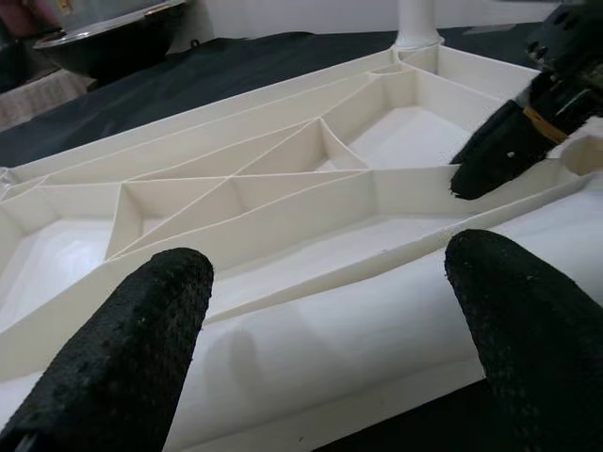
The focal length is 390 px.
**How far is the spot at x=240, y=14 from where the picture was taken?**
The spot at x=240, y=14 sits about 81.9 cm away.

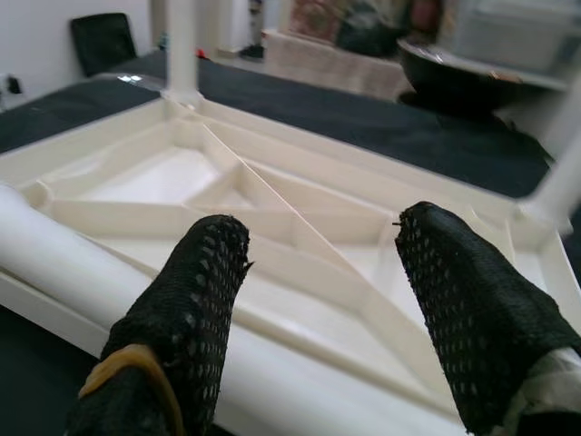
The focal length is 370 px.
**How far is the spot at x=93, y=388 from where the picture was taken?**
The spot at x=93, y=388 sits about 5.6 cm away.

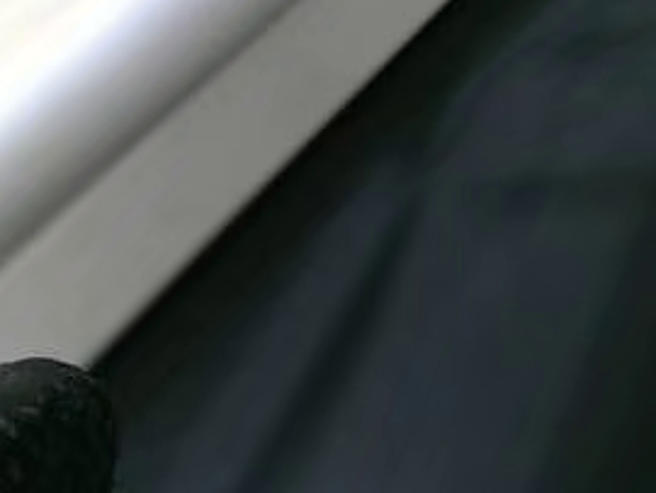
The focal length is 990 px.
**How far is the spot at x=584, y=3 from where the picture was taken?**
The spot at x=584, y=3 sits about 28.6 cm away.

